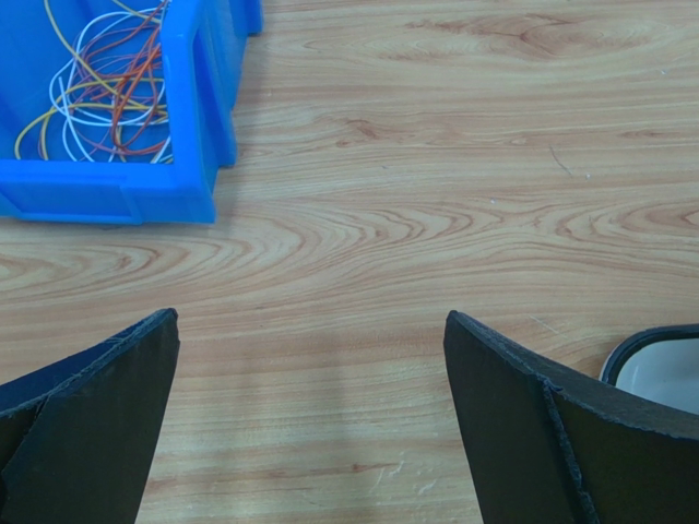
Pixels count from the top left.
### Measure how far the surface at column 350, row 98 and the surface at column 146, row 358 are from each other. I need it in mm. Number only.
267

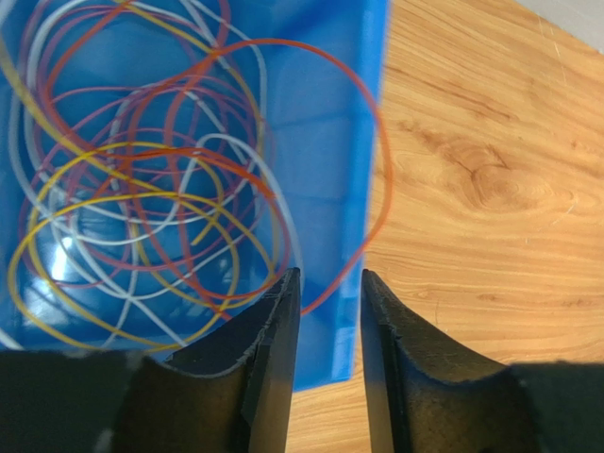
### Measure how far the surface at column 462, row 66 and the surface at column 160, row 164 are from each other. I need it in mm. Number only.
246

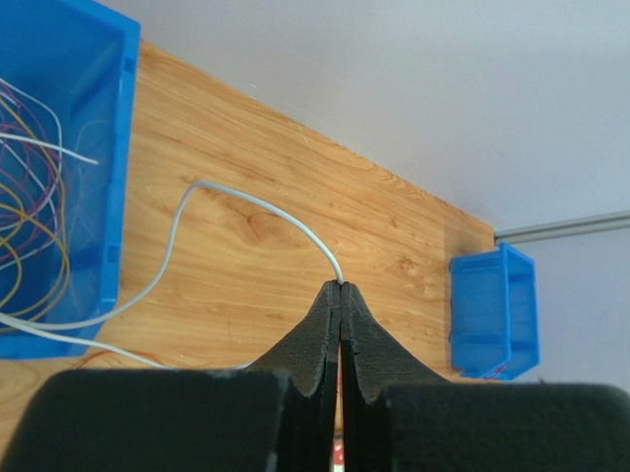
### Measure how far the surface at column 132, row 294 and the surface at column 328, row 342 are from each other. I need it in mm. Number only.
350

